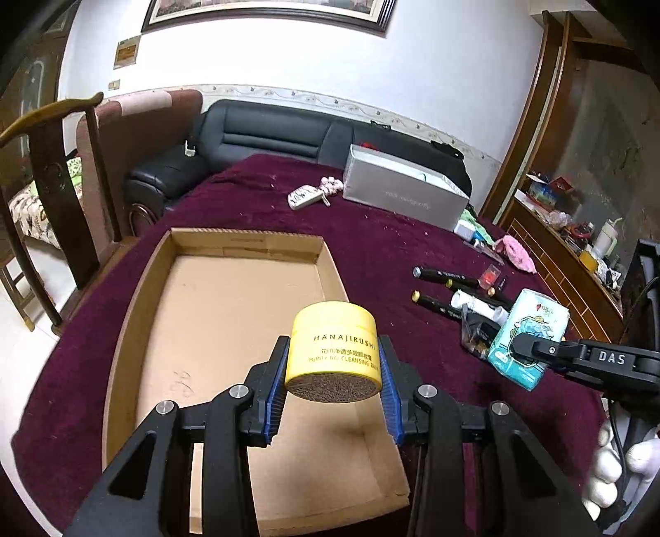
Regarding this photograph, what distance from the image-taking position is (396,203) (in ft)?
1.762

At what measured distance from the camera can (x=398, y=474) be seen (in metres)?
0.137

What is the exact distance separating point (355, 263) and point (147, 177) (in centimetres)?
117.6

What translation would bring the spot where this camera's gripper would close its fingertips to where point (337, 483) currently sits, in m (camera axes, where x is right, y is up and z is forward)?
(0.005, -0.121, 0.017)

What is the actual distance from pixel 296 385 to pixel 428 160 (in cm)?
170.1

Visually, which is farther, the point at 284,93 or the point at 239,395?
the point at 284,93

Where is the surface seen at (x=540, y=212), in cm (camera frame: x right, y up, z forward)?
(116.4, 37.1, 101.6)

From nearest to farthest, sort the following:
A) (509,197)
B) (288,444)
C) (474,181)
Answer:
(288,444) → (509,197) → (474,181)

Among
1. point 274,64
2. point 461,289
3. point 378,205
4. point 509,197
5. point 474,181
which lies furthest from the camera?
point 474,181

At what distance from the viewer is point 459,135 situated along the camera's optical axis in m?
1.472

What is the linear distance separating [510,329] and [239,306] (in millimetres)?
271

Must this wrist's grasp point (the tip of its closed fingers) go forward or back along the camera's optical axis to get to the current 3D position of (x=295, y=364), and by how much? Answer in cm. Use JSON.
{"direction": "back", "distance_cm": 3.9}

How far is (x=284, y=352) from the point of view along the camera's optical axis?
0.337ft

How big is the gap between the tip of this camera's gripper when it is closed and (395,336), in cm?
17.5

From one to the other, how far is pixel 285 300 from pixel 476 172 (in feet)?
6.577

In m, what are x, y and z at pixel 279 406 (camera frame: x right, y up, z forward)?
(-0.019, -0.046, 0.082)

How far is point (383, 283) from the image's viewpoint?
1.164 feet

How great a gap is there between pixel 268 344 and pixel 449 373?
0.206 metres

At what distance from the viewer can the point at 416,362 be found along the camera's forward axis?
10.35 inches

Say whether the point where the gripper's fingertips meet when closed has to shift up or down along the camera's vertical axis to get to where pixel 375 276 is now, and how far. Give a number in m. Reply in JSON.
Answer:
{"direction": "up", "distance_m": 0.039}

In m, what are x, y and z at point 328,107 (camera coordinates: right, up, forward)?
(-0.019, 1.152, 1.419)

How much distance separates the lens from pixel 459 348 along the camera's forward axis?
29.5 cm

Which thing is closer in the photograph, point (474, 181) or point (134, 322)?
point (134, 322)

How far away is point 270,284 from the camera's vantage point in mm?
292

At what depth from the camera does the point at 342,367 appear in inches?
3.43

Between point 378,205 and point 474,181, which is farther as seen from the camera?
point 474,181

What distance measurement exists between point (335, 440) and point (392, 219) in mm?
453
